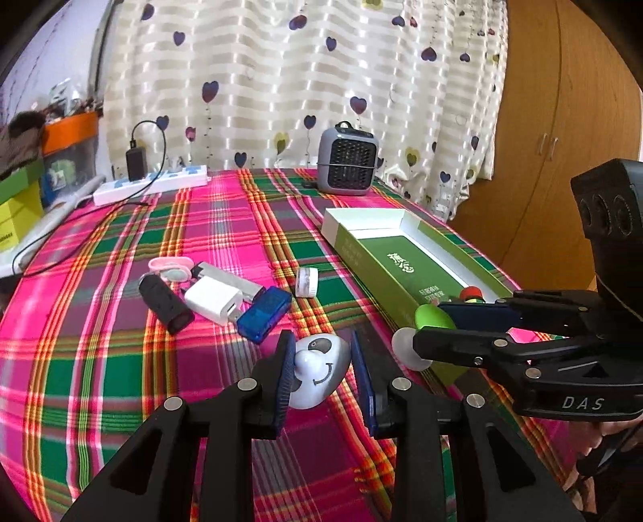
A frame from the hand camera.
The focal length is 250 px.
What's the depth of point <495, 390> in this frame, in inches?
6.5 in
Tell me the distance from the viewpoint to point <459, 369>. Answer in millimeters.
156 mm
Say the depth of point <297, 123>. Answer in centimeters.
62.6 cm
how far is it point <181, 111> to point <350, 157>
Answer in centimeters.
51.8 cm
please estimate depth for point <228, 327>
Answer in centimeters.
18.9 cm
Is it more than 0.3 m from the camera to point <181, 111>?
Yes
